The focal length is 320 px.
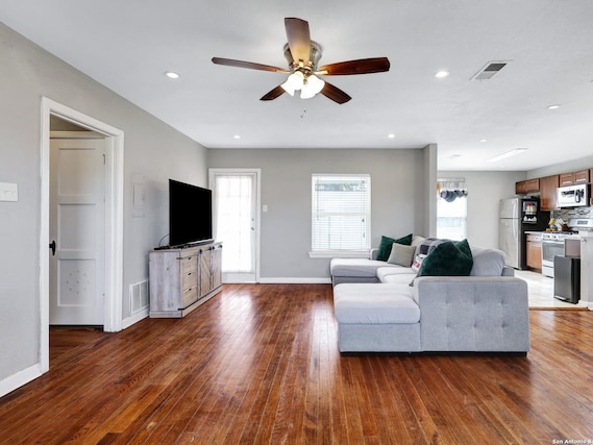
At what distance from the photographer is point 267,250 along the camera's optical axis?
5.93 m

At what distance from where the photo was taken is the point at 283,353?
9.23 ft

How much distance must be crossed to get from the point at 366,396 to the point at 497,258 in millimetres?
1800

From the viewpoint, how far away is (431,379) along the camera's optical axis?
7.61ft

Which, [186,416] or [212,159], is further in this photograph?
[212,159]

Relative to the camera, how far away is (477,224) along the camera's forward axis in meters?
8.10

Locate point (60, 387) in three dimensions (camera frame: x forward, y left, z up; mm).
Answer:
(2322, 1637, -1147)

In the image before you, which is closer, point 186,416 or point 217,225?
point 186,416

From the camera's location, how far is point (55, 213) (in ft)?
11.5

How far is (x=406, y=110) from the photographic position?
3.79 meters

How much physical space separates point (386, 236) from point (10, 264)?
5.04 meters

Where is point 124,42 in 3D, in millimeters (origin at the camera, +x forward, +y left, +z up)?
(2435, 1261, 1326)

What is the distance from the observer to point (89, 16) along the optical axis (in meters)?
2.13

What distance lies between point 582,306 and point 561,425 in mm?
3394

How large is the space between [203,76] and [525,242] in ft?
25.7

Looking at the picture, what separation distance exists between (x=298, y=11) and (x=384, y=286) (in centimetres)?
254

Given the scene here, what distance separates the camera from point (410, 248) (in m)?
4.85

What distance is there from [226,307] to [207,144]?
9.54ft

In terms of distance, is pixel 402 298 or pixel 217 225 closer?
pixel 402 298

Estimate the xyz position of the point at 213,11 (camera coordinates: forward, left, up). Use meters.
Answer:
(2.05, 0.52, 1.32)

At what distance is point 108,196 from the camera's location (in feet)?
11.2

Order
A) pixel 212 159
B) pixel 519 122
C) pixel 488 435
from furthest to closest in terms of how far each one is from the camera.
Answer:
pixel 212 159 → pixel 519 122 → pixel 488 435

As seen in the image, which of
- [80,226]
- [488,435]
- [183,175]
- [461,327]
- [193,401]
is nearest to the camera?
[488,435]
